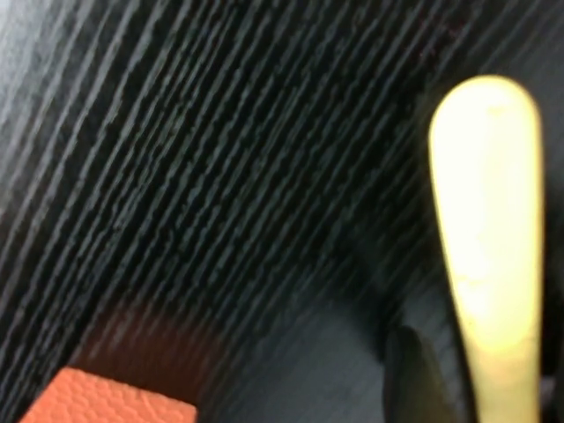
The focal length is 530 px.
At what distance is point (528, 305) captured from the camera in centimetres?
11.1

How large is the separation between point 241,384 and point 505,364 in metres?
0.061

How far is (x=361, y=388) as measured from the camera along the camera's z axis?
131 mm

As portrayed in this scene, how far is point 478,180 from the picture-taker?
0.102 m

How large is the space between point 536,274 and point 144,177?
0.280ft

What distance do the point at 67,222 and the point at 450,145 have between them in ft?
0.280

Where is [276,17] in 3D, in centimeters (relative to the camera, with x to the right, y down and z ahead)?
(-0.1, -4.1, 10.6)

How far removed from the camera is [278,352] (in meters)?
0.130

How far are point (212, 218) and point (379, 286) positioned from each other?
0.041m

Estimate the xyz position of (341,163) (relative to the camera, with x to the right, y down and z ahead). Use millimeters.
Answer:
(13, -13, 114)

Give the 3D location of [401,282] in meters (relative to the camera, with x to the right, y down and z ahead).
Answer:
(0.027, 0.013, 0.121)

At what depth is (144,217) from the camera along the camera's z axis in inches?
4.78

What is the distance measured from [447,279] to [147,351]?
2.90 inches

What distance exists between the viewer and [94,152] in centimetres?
11.8

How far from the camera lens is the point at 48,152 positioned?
0.389ft

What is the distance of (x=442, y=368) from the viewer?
0.128m

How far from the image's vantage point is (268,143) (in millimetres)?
114

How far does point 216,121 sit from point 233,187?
0.048 ft
